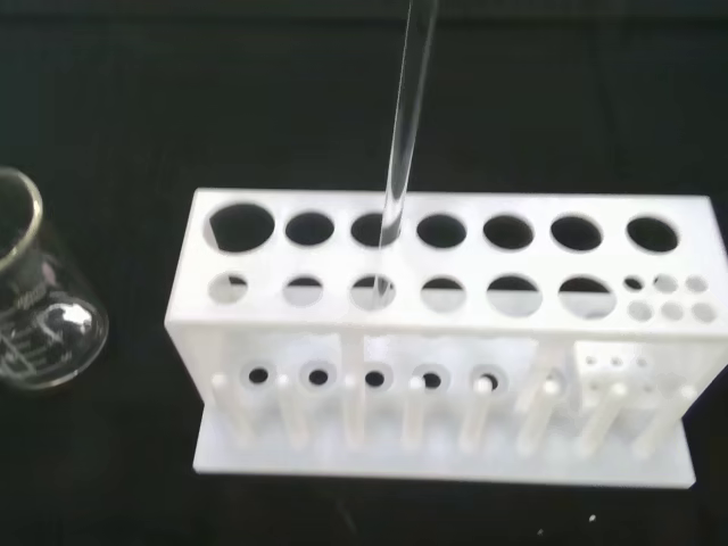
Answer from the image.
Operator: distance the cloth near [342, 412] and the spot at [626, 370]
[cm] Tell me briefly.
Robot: The camera can't see the cloth from here.
Operator: is the camera less than 44 centimetres away from the white test tube rack near [455, 448]
Answer yes or no.
Robot: Yes
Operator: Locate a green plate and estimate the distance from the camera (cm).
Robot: I can't spot any green plate.
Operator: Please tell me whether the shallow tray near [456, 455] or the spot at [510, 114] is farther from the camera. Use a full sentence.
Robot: I can't answer that: there isn't a shallow tray in the photo.
